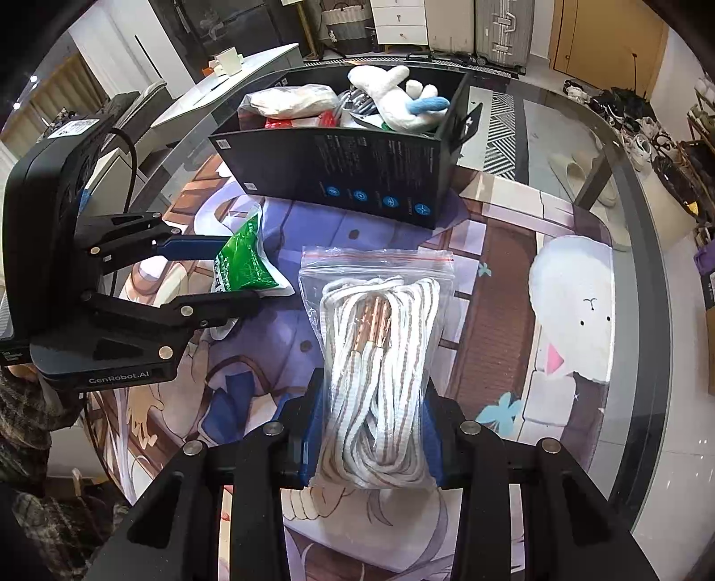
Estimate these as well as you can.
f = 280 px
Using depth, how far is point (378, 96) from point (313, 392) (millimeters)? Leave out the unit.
172
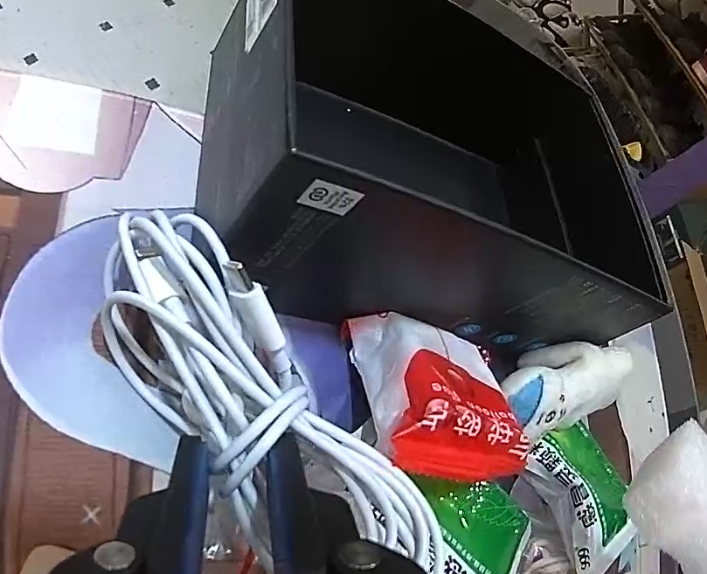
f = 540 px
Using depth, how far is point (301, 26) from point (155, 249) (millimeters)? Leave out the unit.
121
